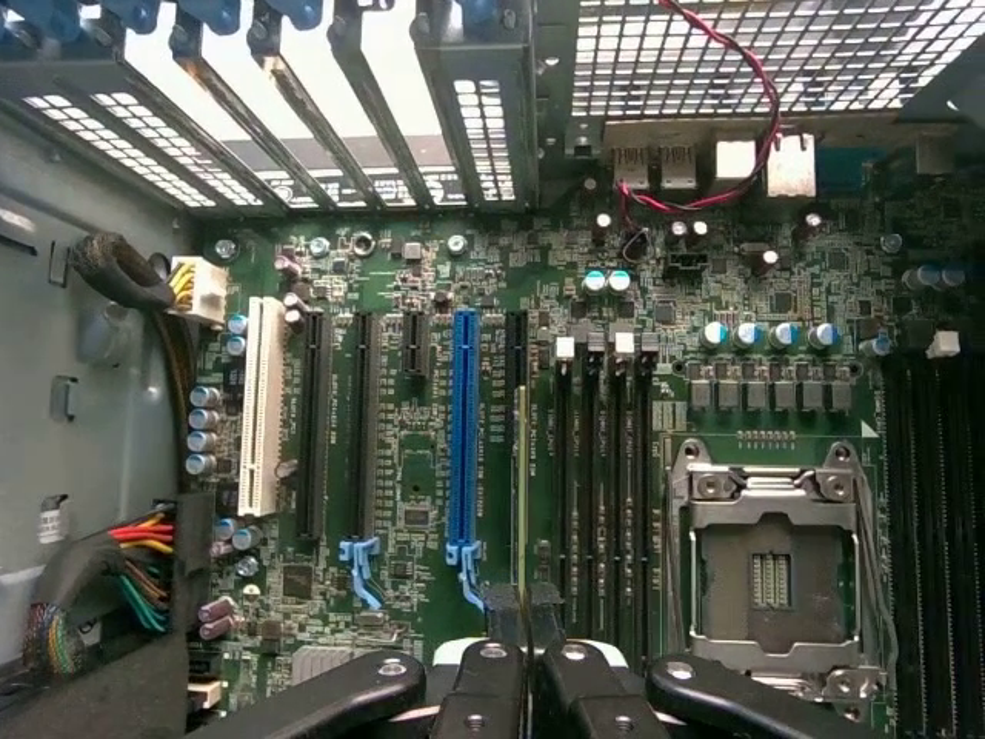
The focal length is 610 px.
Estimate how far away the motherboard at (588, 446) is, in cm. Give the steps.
Real size ≈ 27.0 cm
Opposite edges: (195, 437), (884, 453)
Size in pixels = √((884 - 195)² + (453 - 437)²) = 689 px
Depth = focal length × real size / size in pixels = 610 × 27.0 / 689 = 23.9 cm
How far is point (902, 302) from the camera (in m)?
0.23
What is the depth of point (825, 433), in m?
0.23
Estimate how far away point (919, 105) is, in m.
0.20
